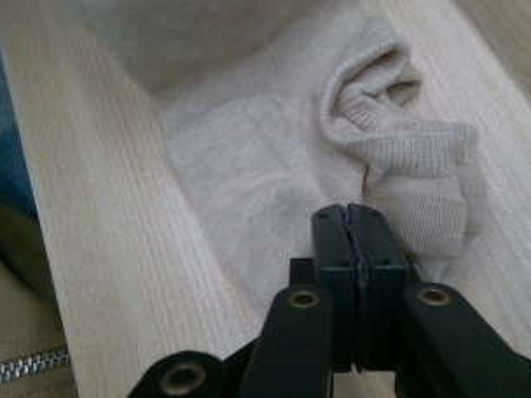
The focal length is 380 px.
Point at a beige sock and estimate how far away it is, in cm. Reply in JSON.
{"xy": [280, 79], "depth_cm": 13.2}
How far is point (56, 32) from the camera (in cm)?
15.8
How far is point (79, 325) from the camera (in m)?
0.12
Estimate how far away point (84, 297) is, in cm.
12.4
